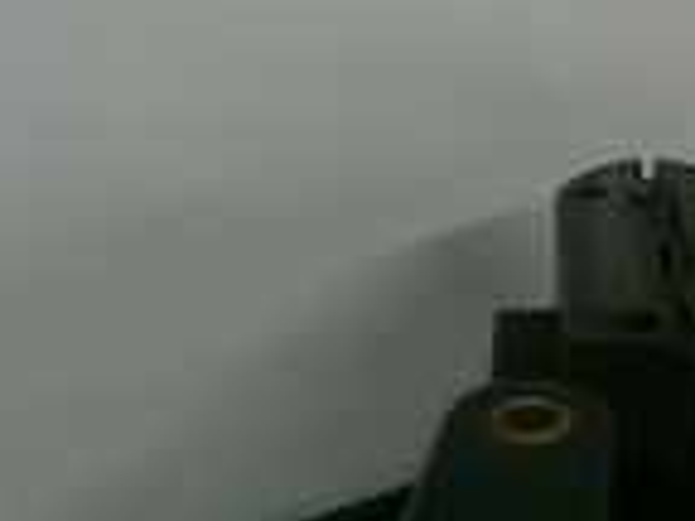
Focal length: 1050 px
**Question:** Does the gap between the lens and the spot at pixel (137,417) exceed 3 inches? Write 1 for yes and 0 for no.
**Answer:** 1

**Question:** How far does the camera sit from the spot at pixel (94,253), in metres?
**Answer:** 0.121 metres

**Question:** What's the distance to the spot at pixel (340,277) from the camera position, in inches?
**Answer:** 4.7 inches

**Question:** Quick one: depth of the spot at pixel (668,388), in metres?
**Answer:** 0.075 metres

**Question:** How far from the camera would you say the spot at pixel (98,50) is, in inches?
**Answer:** 5.2 inches

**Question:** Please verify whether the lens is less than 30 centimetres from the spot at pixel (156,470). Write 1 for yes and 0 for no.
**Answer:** 1

